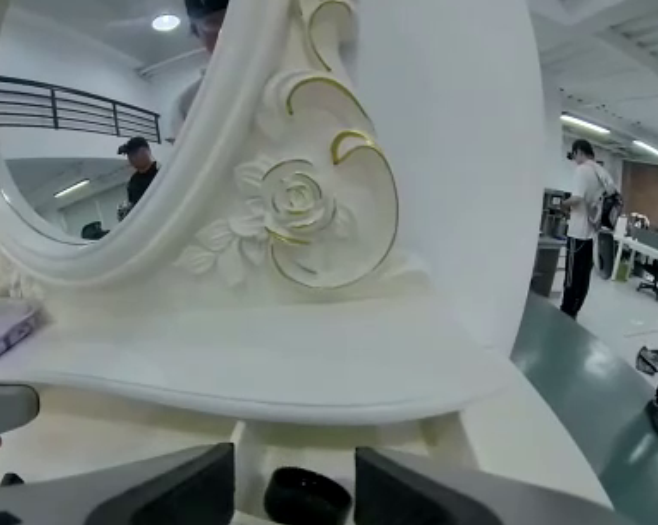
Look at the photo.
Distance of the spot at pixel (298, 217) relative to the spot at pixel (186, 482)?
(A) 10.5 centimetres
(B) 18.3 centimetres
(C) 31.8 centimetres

(B) 18.3 centimetres

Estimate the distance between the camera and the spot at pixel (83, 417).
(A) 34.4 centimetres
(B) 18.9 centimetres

(B) 18.9 centimetres

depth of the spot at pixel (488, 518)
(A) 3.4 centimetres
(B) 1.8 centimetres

(A) 3.4 centimetres

